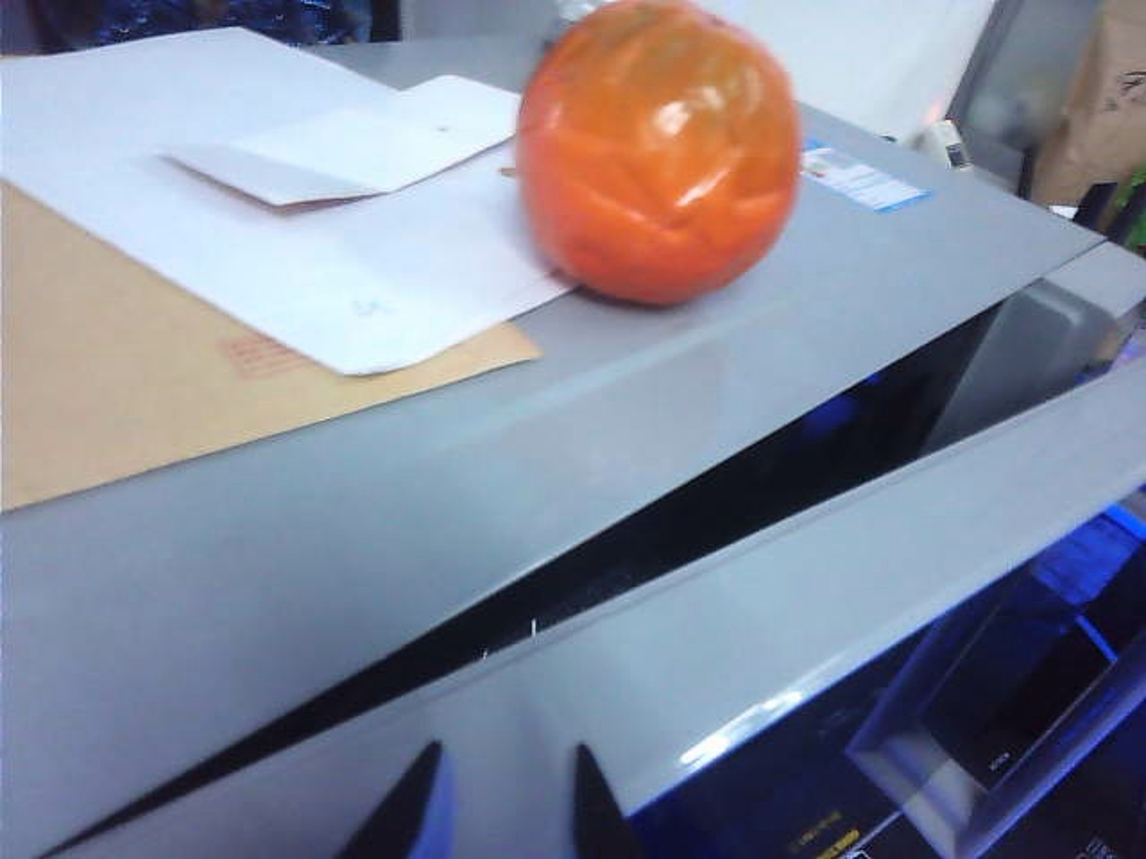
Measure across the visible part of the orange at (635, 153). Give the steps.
True size ≈ 7.1 cm
Endpoints: (516, 153), (801, 153)
Apparent size = 801 - 516 = 285 px
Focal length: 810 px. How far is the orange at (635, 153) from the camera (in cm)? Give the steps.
Distance from the camera = focal length × true size / apparent size = 810 × 7.1 / 285 = 20.2 cm
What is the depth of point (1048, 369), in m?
0.307
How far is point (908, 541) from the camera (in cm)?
16.2
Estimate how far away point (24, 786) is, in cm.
10.7
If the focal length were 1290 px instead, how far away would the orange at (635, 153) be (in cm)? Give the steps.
Distance from the camera = focal length × true size / apparent size = 1290 × 7.1 / 285 = 32.1 cm
